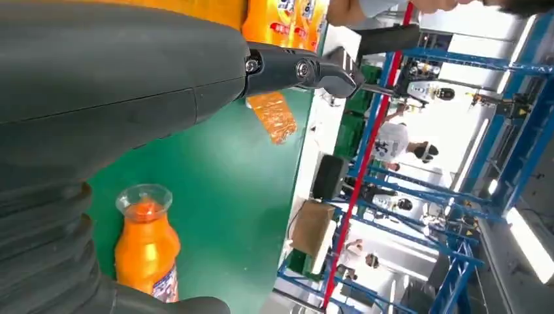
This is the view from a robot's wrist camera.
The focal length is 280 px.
Q1. How far off is the surface at (138, 228) from whoever took this picture?
(a) 9 inches (b) 18 inches (c) 13 inches (d) 6 inches
A1. (c) 13 inches

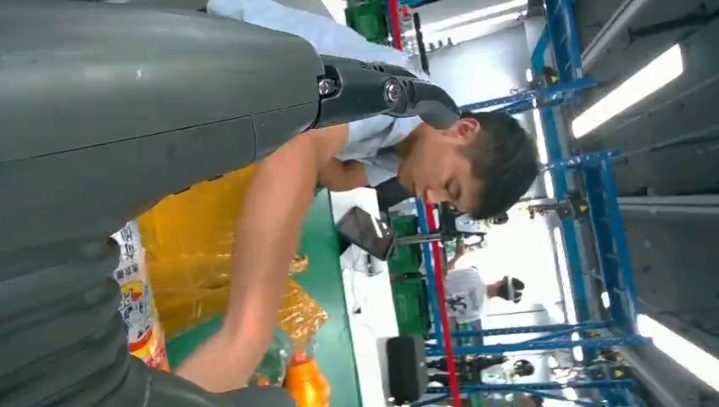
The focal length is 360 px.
Q2. How far off is the surface at (334, 195) from whoever took this picture?
(a) 37 inches (b) 81 inches (c) 176 inches (d) 382 inches
A2. (a) 37 inches

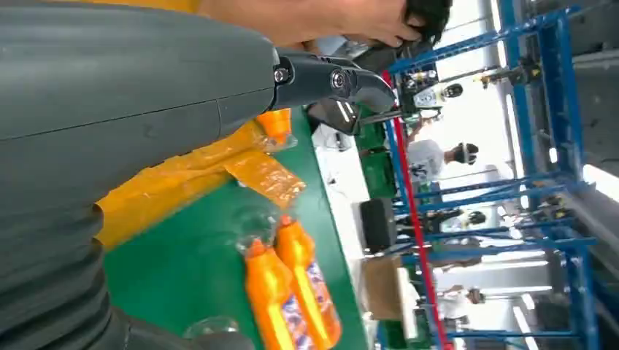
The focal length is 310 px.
Q3. How far off is the surface at (324, 109) from whoever took this picture?
(a) 58 inches (b) 35 inches
A3. (b) 35 inches

